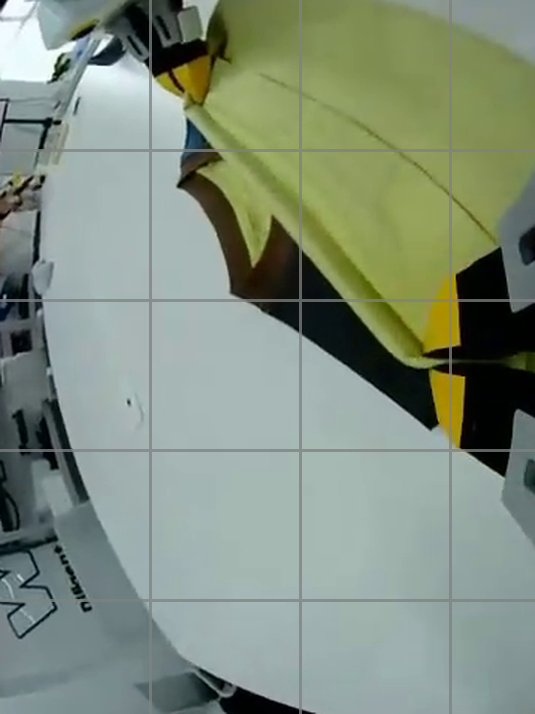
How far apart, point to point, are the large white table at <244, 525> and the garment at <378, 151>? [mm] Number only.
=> 261
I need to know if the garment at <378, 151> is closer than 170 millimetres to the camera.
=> Yes.
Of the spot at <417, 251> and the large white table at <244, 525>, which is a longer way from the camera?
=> large white table at <244, 525>
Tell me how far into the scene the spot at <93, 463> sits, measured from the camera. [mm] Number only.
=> 576
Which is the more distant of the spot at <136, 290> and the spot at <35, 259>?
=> spot at <35, 259>
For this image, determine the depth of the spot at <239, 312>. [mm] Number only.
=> 201
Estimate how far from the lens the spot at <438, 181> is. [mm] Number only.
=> 100
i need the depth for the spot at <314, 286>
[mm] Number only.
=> 155
